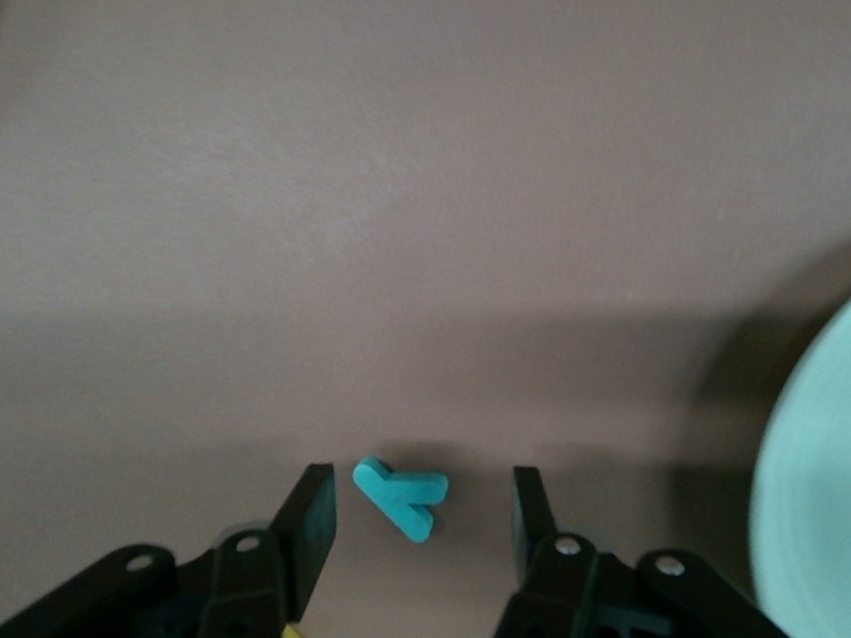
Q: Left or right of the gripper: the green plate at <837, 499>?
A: Right
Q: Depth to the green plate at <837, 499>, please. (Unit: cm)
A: 18.0 centimeters
